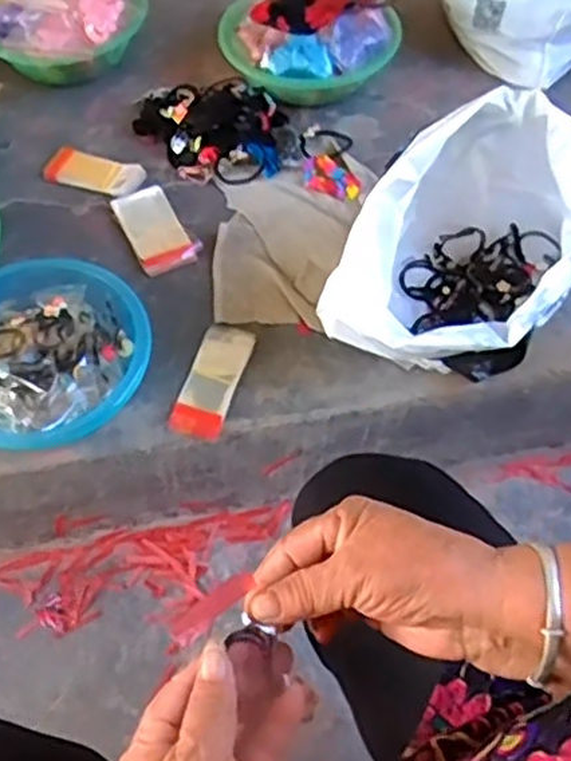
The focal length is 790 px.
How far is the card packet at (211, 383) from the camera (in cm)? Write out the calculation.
Endpoints: (233, 326), (189, 436)
True span: about 12.6 cm
Apparent span = sqrt((233 - 189)^2 + (436 - 326)^2) = 118 px
Distance from the camera = focal length * true span / apparent span = 790 * 12.6 / 118 = 84.4 cm
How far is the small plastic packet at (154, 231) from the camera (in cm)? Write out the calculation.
Endpoints: (136, 191), (176, 267)
True span: about 10.6 cm
Apparent span = sqrt((176 - 136)^2 + (267 - 191)^2) = 86 px
Distance from the camera = focal length * true span / apparent span = 790 * 10.6 / 86 = 97.4 cm
